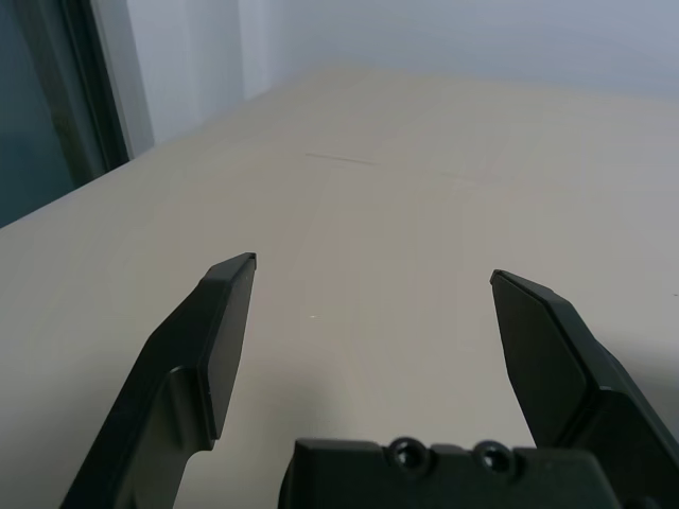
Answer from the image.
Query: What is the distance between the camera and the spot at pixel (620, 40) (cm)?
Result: approximately 61.5 centimetres
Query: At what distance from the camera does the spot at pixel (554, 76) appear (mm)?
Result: approximately 663 millimetres
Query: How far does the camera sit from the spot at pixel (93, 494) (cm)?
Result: approximately 5.8 centimetres
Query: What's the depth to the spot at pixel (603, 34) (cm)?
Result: approximately 61.6 centimetres
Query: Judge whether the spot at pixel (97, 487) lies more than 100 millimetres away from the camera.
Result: no
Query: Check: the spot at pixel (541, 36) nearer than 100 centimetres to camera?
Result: yes
